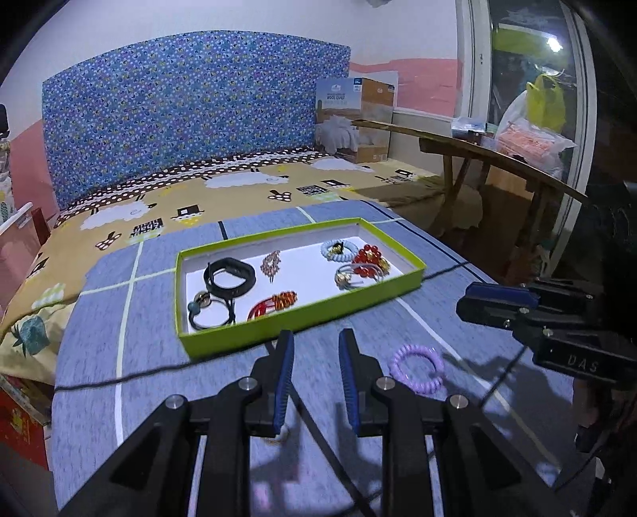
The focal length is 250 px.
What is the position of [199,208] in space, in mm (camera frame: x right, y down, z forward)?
(-353, -198, 673)

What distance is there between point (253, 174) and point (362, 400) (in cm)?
109.2

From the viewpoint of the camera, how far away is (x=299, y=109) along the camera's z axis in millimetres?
1301

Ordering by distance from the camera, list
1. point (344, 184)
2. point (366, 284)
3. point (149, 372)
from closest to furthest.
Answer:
point (149, 372) < point (366, 284) < point (344, 184)

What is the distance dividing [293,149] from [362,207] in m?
1.156

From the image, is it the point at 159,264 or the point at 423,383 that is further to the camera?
the point at 159,264

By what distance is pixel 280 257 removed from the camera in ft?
1.095

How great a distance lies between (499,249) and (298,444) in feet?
4.350

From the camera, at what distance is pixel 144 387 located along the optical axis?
0.161 meters

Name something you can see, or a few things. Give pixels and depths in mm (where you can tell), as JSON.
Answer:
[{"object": "wooden bench", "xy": [498, 159], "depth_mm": 341}, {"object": "green-rimmed tray", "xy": [303, 322], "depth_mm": 224}, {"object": "black cable", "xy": [120, 380]}, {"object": "sheep-pattern sheet", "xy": [239, 191], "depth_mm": 806}, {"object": "purple coil hair tie", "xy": [417, 368]}, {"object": "black band", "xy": [231, 275]}]

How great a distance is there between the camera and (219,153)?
120.9 centimetres

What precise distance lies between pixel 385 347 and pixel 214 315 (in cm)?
17.5

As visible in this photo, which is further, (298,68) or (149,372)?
(298,68)

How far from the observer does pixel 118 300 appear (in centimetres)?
24.5

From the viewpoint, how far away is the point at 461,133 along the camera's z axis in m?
0.674

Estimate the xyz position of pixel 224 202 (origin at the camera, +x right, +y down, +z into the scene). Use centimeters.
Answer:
(-28.5, -22.3, 71.4)

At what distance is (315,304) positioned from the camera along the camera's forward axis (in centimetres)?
21.8

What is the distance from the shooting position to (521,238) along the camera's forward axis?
89.7 centimetres
